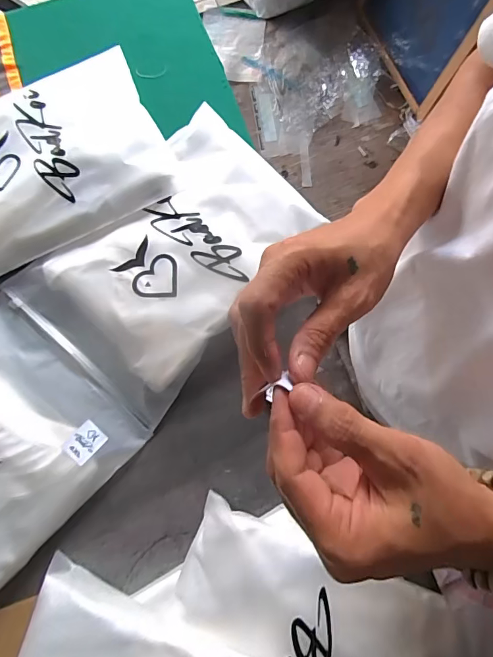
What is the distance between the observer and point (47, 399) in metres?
0.57

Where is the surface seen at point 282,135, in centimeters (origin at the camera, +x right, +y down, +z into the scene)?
(12.8, -67.6, 135.4)

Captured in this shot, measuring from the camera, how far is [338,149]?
4.387 feet

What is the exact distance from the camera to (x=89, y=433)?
56.1cm

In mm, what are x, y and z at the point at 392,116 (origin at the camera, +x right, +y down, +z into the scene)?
(514, -746, 1310)

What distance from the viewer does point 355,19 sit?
54.31 inches

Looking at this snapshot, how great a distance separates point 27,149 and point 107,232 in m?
0.16

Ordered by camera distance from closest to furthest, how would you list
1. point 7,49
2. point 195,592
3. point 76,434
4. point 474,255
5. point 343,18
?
point 474,255 → point 195,592 → point 76,434 → point 7,49 → point 343,18

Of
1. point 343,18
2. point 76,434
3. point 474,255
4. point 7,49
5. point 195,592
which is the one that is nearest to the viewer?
point 474,255

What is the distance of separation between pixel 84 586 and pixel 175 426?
0.588 feet

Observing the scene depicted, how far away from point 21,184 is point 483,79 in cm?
55.6

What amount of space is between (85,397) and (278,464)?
40.0cm

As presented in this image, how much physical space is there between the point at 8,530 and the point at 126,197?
1.324ft

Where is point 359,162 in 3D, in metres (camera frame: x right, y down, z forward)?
(0.393, -0.582, 1.337)

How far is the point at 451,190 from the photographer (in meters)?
0.28

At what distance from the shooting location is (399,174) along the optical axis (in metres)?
0.30

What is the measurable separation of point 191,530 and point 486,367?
41.7 cm

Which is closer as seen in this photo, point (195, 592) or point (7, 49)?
point (195, 592)

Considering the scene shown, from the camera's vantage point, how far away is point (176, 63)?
62.5cm

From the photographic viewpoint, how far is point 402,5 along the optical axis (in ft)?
4.09

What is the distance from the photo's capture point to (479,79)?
0.972 ft

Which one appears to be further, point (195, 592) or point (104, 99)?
point (104, 99)
